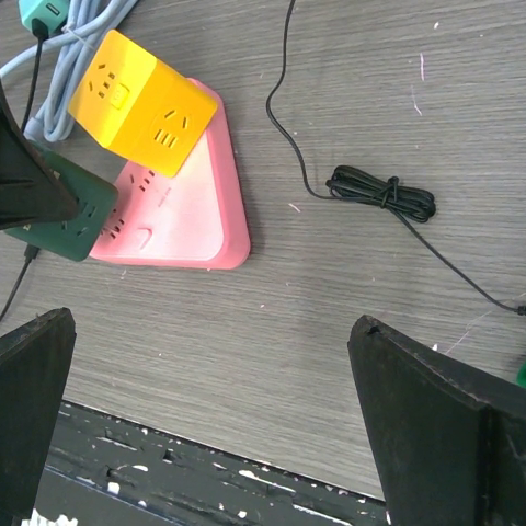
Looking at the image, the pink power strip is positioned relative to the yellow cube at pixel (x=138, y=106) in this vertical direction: down.
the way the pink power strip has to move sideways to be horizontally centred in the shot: right.
